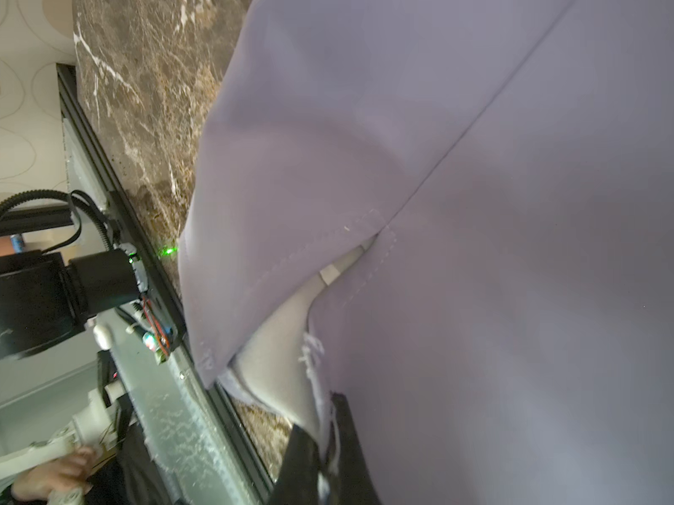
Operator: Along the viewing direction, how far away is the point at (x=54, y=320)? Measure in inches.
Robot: Approximately 10.2 in.
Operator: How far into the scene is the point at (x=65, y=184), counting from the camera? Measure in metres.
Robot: 0.522 m or so.
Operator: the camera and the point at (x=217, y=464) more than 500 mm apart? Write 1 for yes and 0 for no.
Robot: 0
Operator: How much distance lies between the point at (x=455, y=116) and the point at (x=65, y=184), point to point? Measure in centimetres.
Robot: Around 71.6 cm.
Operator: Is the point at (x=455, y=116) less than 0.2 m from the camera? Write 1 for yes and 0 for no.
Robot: 1
